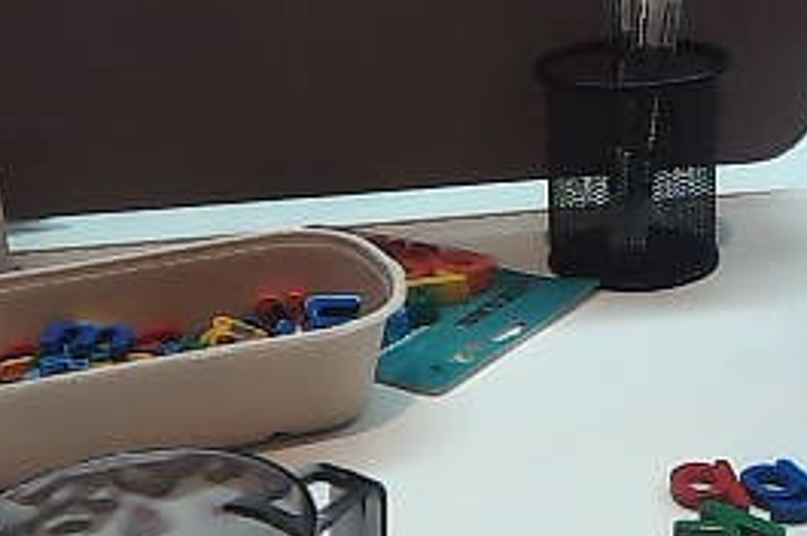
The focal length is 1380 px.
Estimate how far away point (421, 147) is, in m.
0.717
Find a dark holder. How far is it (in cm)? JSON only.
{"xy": [634, 172], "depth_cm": 63.0}
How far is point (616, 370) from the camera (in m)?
0.563
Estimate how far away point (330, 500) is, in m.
0.317
